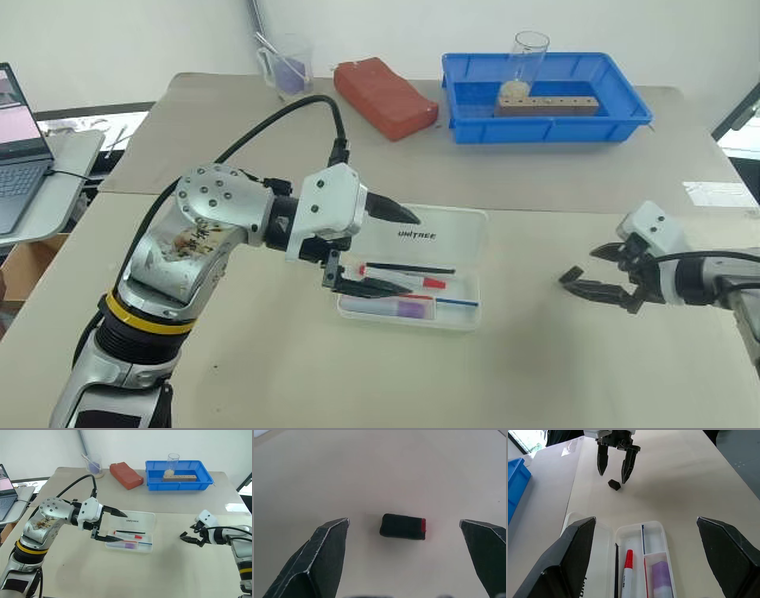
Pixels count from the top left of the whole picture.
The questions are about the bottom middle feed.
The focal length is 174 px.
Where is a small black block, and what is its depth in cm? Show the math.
Pixel: (403, 526)
Edge pixels: (381, 524), (425, 529)
Span in pixels = √((425 - 381)² + (529 - 524)²) = 44 px
True span ≈ 3.2 cm
Distance from the camera = focal length × true span / span in pixels = 174 × 3.2 / 44 = 12.7 cm
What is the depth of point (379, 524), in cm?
13.1
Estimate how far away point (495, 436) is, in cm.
16.9
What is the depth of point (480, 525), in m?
0.082
